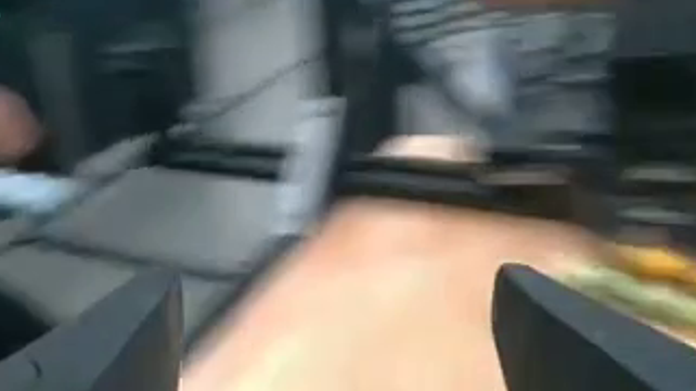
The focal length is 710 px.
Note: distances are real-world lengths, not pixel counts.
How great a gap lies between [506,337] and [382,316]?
1.763 ft

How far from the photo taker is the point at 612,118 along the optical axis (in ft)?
1.224

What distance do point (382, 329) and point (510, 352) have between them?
0.523 m

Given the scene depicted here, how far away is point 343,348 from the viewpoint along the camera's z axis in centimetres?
59.2

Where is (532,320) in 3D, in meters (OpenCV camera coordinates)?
(0.024, 0.016, 0.095)

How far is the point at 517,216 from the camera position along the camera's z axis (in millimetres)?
793

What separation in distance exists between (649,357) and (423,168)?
2.477 ft

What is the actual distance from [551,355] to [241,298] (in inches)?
23.61

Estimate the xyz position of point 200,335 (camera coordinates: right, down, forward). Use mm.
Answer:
(-133, 125, 615)

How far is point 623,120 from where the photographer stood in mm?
370

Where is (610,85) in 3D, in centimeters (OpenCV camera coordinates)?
(12.8, -5.4, 36.7)

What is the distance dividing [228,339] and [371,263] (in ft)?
0.601

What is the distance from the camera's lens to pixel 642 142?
1.211 ft

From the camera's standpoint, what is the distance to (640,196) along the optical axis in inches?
14.53

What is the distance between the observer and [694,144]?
0.357 m

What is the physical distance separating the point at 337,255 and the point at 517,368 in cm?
64.7

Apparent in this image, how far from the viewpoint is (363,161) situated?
830mm

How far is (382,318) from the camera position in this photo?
0.632m
